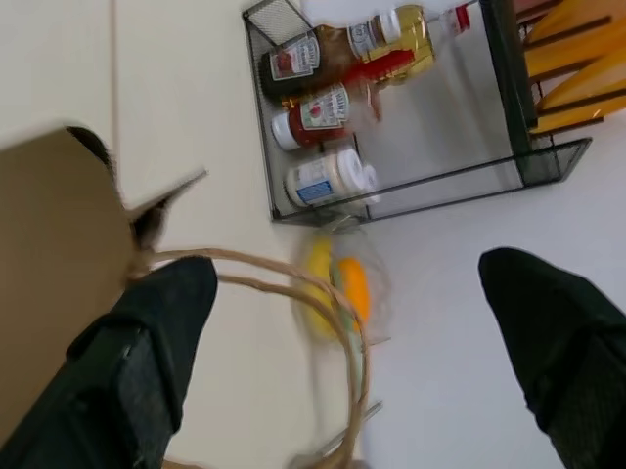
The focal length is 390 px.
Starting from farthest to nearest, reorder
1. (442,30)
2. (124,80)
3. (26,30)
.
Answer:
(442,30), (124,80), (26,30)

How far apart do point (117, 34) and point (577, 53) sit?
19.28 inches

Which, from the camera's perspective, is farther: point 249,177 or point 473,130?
point 473,130

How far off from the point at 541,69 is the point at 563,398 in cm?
49.7

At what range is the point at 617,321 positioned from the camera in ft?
0.209

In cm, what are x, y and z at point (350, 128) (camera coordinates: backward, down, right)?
(-50.2, -13.9, 5.6)

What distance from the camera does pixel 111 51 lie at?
0.320 meters

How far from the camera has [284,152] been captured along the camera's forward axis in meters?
0.544

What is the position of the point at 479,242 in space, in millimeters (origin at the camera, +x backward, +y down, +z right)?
(-563, 12, 253)

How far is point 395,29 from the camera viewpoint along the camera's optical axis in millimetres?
473

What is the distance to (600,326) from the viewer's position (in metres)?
0.063

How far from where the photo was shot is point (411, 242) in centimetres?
60.6

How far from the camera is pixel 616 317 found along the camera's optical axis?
0.065m

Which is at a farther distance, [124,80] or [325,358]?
[325,358]

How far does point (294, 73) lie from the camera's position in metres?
0.504

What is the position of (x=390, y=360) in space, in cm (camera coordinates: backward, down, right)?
(-60.7, 19.8, 13.1)

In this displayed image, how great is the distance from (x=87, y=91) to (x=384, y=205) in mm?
459

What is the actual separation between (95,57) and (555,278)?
1.154ft

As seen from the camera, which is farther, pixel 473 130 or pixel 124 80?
pixel 473 130

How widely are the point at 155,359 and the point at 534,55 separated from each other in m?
0.541

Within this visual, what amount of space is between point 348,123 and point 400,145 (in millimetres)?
170

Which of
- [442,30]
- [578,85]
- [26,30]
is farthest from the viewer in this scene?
[442,30]

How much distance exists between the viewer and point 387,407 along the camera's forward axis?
23.78 inches
